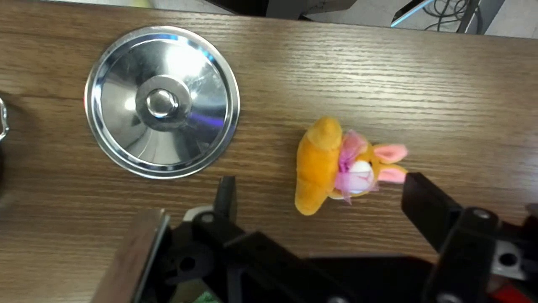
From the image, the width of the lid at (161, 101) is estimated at 0.10 meters.
